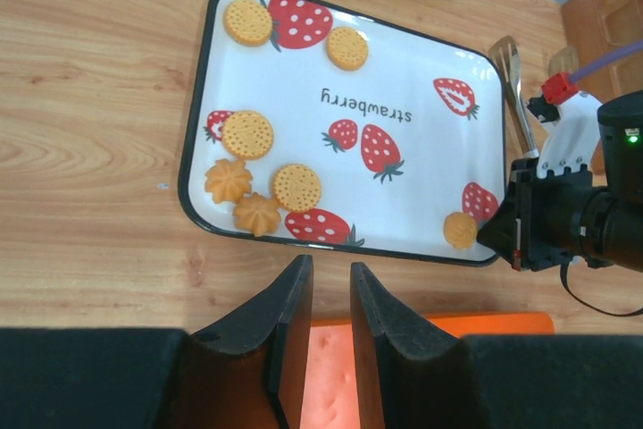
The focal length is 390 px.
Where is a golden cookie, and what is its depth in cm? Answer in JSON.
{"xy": [346, 42], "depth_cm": 42.3}
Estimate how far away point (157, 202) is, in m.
0.340
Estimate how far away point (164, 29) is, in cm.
36.9
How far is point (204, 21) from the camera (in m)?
0.380
